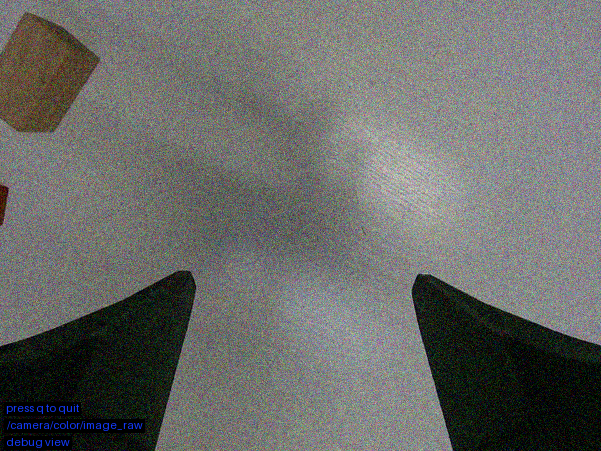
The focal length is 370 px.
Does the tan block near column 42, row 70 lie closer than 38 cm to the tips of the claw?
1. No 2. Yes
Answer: 2
